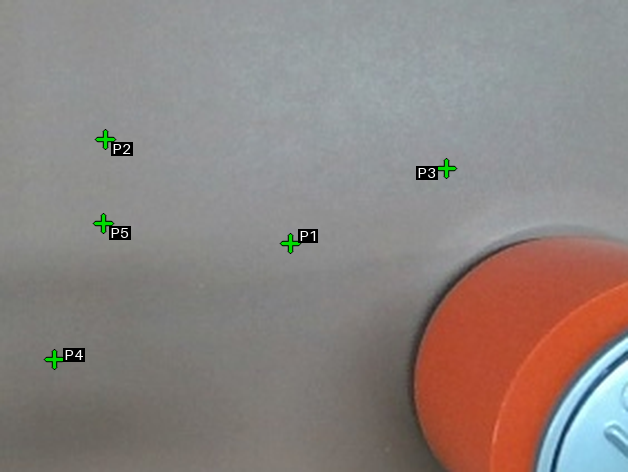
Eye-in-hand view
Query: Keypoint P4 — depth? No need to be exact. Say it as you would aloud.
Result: fifty-six centimetres
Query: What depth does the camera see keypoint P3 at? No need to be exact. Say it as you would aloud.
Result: fifty-seven centimetres
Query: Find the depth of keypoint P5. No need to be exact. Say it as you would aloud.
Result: fifty-five centimetres
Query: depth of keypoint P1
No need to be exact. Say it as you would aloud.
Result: fifty-six centimetres
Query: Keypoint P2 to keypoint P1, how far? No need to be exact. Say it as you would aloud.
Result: fourteen centimetres
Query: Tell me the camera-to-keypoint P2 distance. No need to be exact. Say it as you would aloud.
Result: fifty-five centimetres
